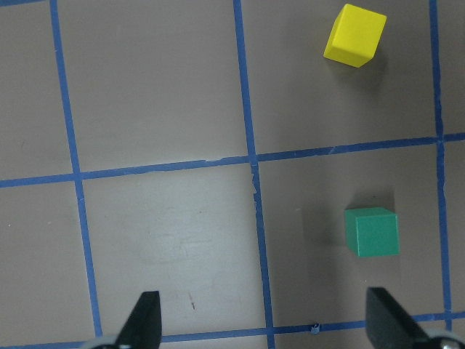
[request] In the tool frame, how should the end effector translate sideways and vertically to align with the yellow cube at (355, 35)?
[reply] right: 12.3 cm / up: 19.1 cm
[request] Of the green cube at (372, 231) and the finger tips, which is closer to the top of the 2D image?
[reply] the green cube at (372, 231)
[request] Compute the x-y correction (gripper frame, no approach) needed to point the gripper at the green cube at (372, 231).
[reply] right: 14.9 cm / down: 3.6 cm
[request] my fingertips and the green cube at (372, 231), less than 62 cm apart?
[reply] yes
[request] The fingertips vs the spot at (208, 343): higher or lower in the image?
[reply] higher
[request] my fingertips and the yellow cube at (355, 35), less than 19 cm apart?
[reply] no
